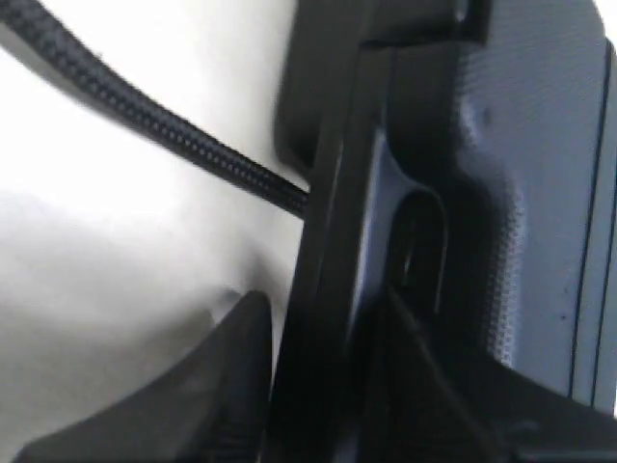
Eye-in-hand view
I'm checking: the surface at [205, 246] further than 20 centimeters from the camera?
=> No
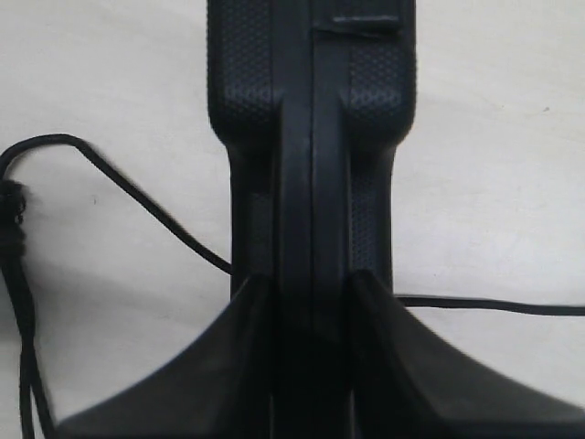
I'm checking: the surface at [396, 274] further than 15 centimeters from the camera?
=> Yes
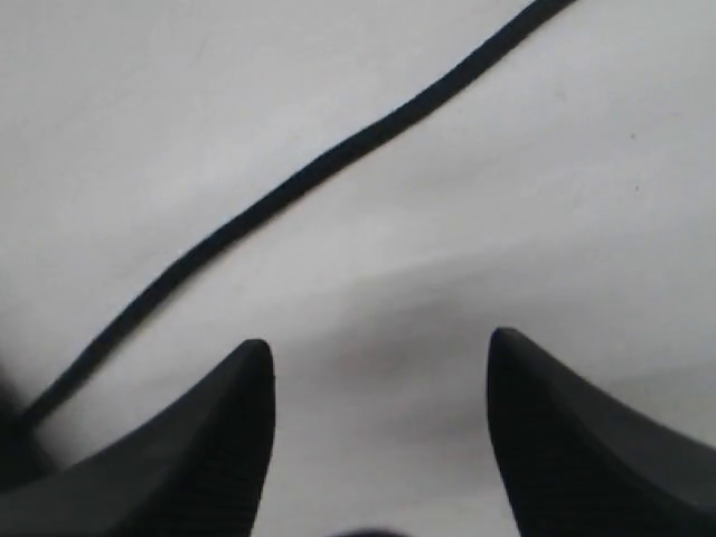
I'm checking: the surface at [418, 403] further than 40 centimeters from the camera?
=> No
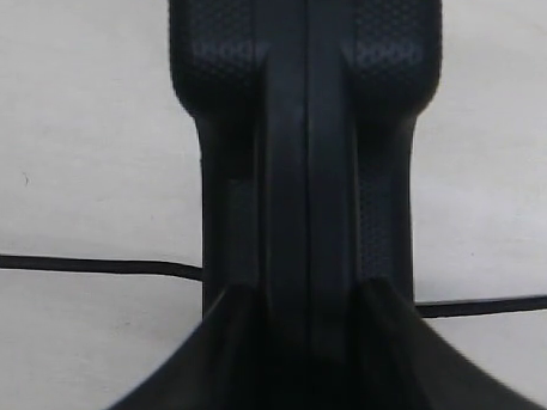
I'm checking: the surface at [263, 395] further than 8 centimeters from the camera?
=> Yes
